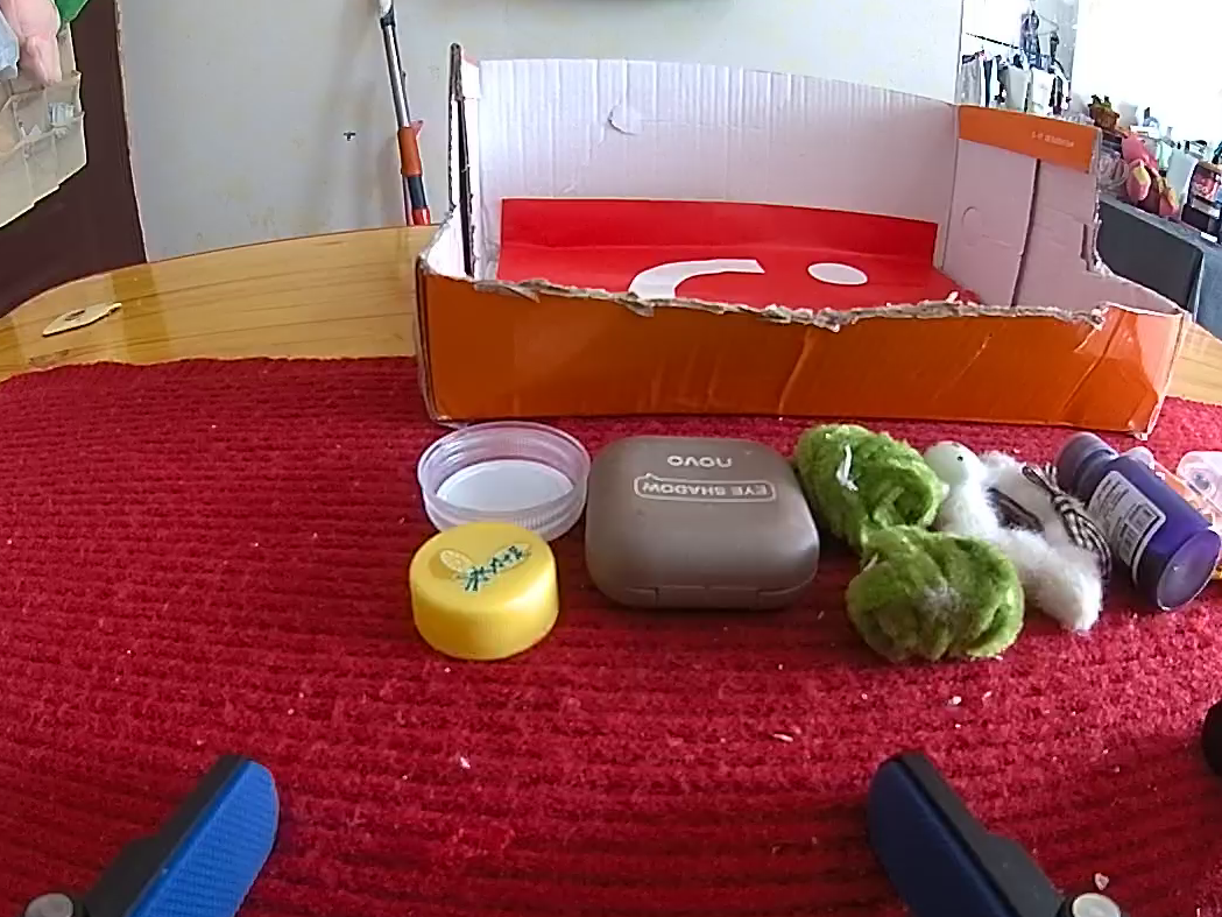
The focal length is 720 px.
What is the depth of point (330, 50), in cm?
107.7
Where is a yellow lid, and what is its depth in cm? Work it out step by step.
Position in the image: (482, 582)
Edges: (412, 600), (556, 582)
Apparent size = sqrt((556 - 412)**2 + (600 - 582)**2) = 145 px
True size ~ 2.8 cm
Depth = focal length * true size / apparent size = 720 * 2.8 / 145 = 13.9 cm
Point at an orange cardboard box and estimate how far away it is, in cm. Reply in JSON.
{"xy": [1071, 345], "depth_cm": 17.8}
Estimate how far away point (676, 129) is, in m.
0.334
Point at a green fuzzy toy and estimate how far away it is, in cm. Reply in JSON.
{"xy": [929, 597], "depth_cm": 12.1}
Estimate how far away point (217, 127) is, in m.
1.161
